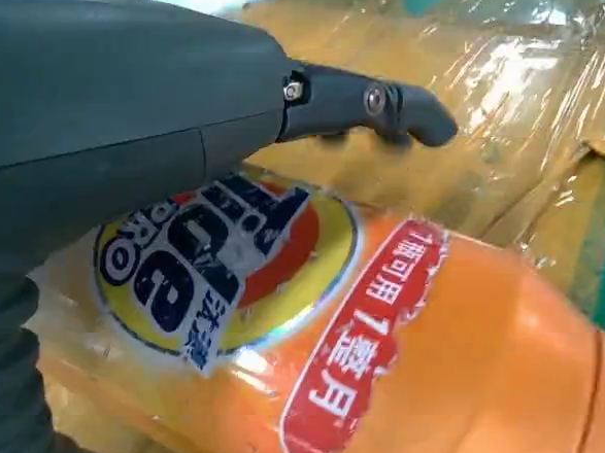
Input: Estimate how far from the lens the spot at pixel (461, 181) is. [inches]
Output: Roughly 7.3 inches.
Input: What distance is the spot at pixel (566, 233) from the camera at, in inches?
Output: The camera is 6.4 inches from the spot at pixel (566, 233).
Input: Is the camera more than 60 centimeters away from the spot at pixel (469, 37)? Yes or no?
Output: no
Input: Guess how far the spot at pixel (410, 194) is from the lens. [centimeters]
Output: That's 18.7 centimeters.
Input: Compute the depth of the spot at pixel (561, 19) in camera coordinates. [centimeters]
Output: The camera is 25.0 centimeters from the spot at pixel (561, 19).
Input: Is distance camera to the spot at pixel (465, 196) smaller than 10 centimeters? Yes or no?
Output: no
